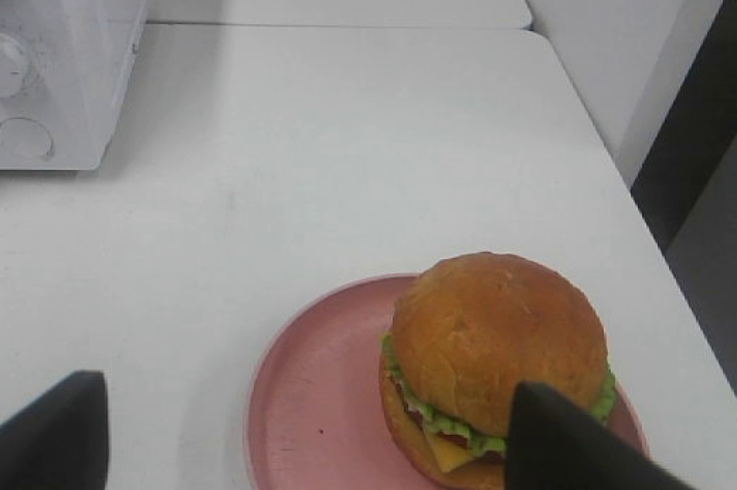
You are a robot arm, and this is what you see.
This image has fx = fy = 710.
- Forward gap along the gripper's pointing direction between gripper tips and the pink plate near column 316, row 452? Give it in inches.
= 8.2
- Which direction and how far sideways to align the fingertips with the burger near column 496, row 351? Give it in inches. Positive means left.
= -3.3
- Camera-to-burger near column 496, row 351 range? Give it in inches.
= 12.4
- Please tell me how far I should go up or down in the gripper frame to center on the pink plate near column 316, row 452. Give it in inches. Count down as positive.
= +6.5
